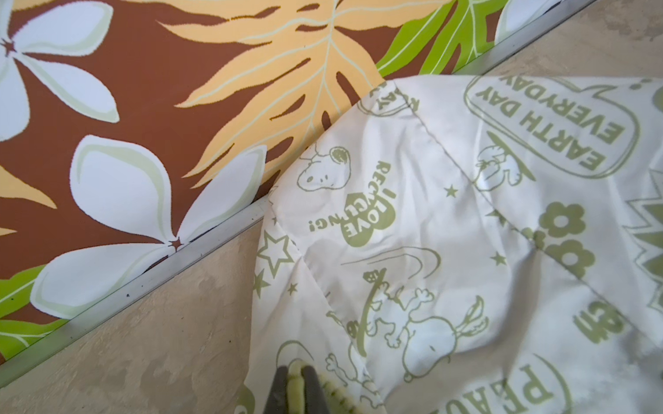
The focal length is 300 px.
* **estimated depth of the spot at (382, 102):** 0.228 m
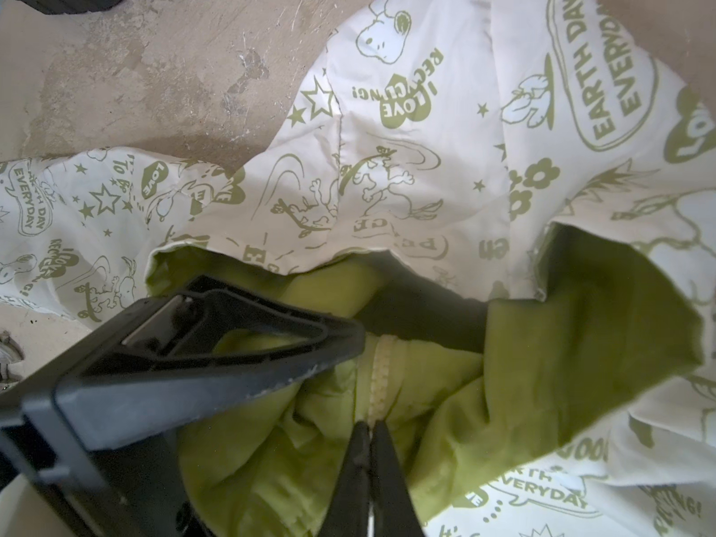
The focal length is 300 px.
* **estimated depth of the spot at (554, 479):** 0.190 m
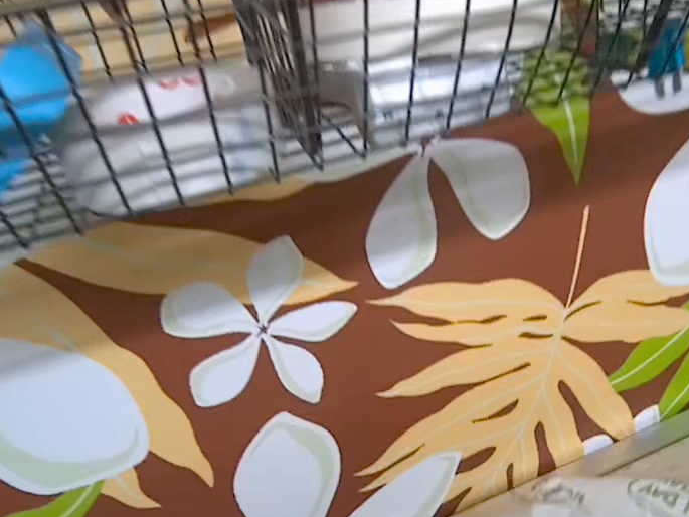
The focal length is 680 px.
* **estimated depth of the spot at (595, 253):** 0.417 m
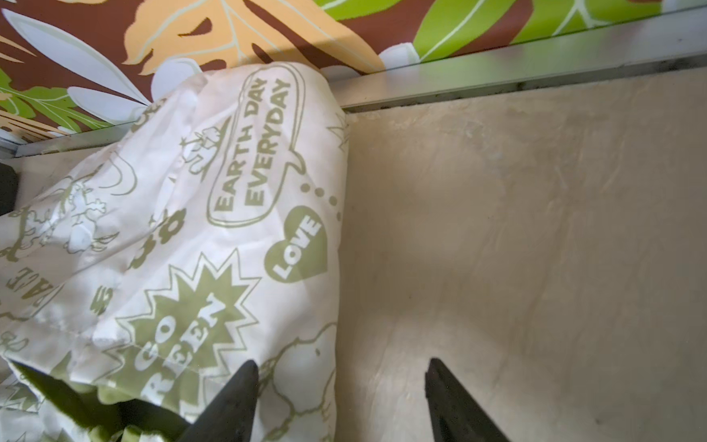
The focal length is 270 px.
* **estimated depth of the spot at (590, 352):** 0.104 m
